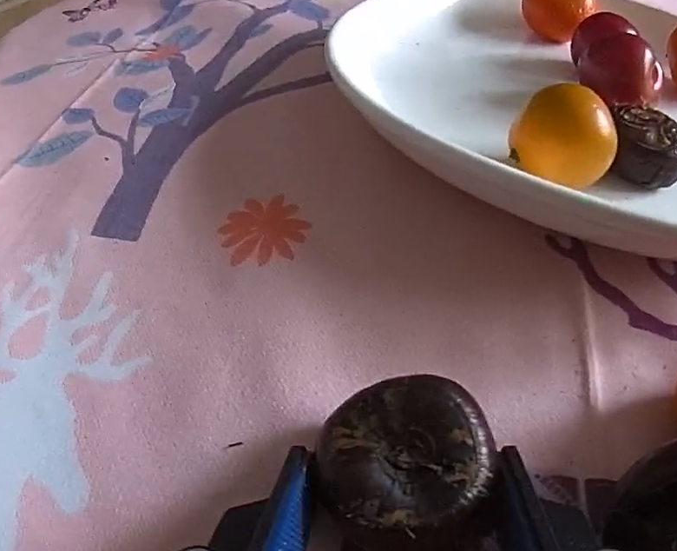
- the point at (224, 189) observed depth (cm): 20.3
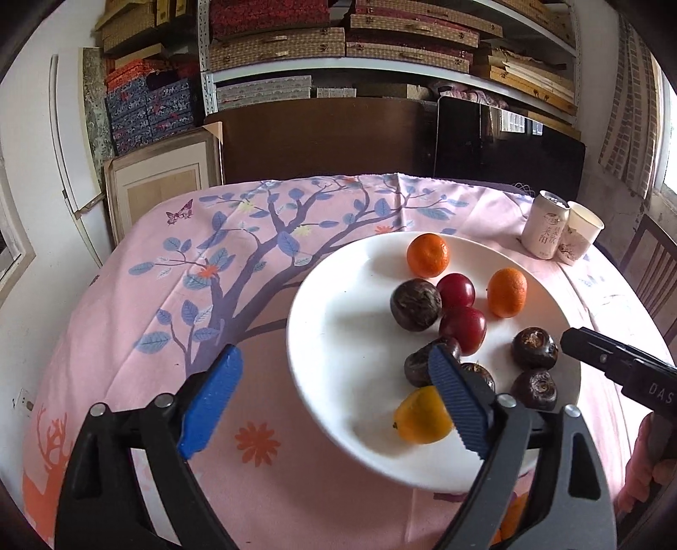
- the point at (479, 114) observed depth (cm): 76.7
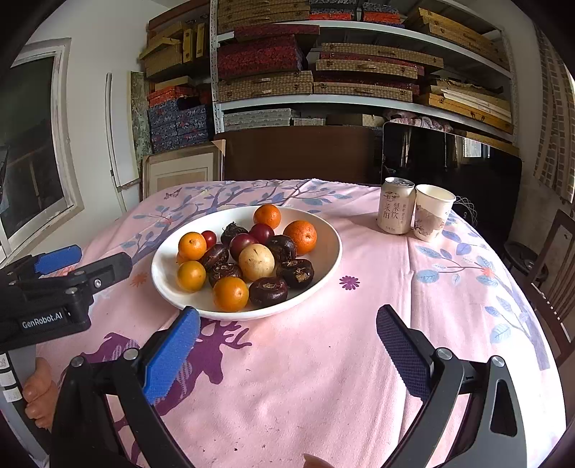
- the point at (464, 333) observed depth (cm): 16.8
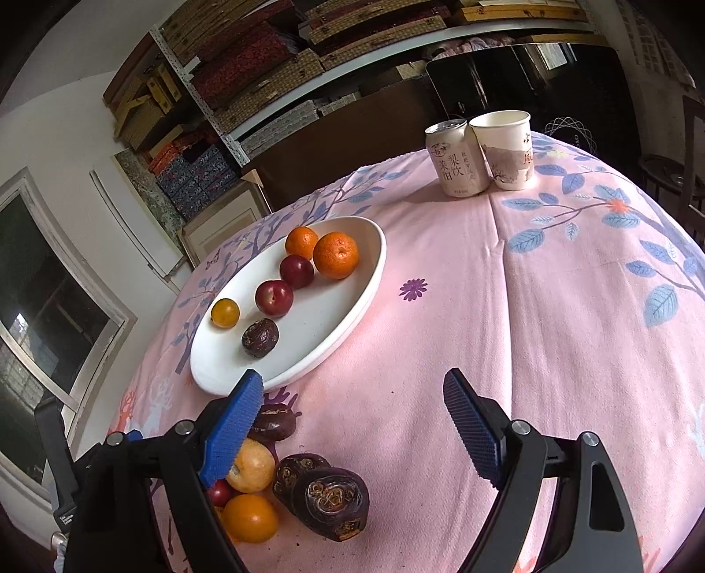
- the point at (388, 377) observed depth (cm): 18.5
